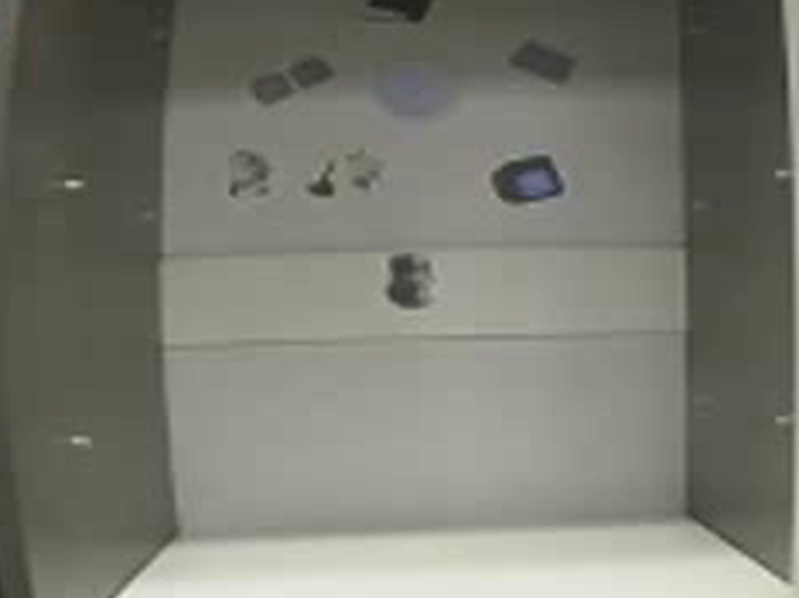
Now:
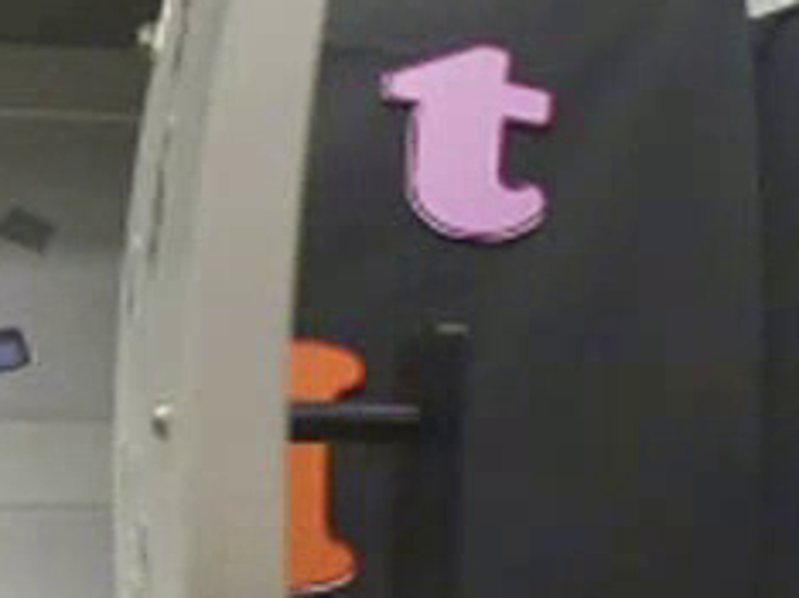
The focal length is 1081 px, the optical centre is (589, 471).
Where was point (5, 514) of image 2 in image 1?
[547, 344]
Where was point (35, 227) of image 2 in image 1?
[554, 59]
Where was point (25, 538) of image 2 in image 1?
[571, 369]
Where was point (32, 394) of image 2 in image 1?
[572, 221]
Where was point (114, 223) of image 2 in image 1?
[640, 59]
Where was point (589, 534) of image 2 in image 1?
out of view
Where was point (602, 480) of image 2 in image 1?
out of view
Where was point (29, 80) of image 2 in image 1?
out of view
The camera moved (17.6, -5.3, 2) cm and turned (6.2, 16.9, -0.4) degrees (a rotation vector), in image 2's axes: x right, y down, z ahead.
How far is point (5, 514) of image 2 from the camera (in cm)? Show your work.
Match in image 1: (547, 344)
Lens distortion: too large to triangulate
Depth ≈ 72.2 cm
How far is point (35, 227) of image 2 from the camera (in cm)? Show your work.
Match in image 1: (554, 59)
Lens distortion: too large to triangulate
Depth ≈ 72.5 cm
